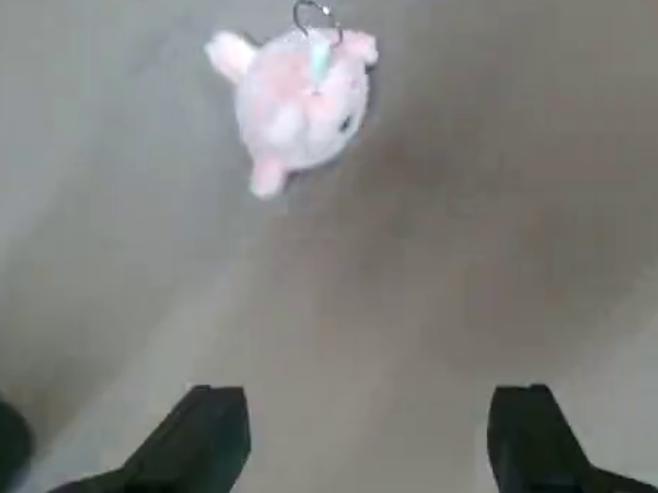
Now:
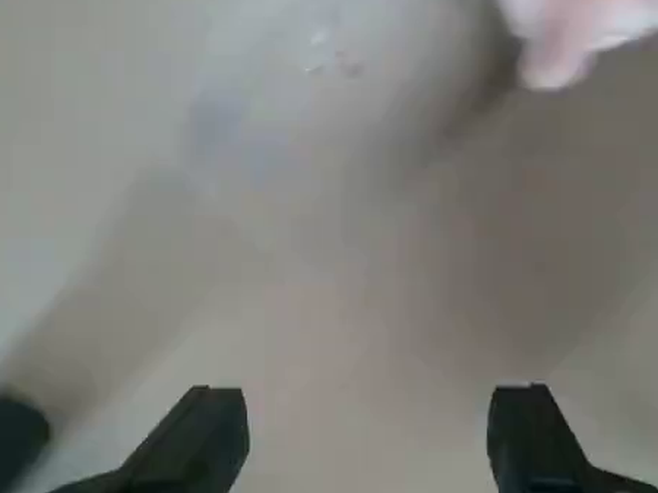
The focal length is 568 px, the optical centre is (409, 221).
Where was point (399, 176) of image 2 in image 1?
[491, 0]
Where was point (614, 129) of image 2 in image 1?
out of view
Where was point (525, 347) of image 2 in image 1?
[646, 225]
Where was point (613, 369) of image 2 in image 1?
out of view
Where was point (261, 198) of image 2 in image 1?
hidden
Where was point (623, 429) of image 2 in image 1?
out of view
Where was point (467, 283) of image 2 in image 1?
[576, 143]
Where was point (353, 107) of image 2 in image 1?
out of view
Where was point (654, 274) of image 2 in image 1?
out of view
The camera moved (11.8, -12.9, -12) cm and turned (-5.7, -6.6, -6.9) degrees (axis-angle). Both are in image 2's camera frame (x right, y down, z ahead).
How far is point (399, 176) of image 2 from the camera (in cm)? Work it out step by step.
Same point in image 1: (491, 0)
Lens distortion: small
Without the rotation = (491, 0) rotated by (5.7, 6.6, 6.9) degrees = (596, -58)
Disparity in y = -58 − 176 = -234 px
Pixels from centre = -58 − 221 = -279 px
Depth = (focal length × move down − pixels from centre × move ahead) ÷ disparity = (568 × (-12.9) − (-279) × (-12)) ÷ (-234) = (-7327.2 − 3348) ÷ (-234) = -10675.2 ÷ (-234) = 45.6 cm
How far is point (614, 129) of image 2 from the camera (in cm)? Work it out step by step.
Same point in image 1: out of view, so can't triangulate
Estimated depth ≈ 44.5 cm
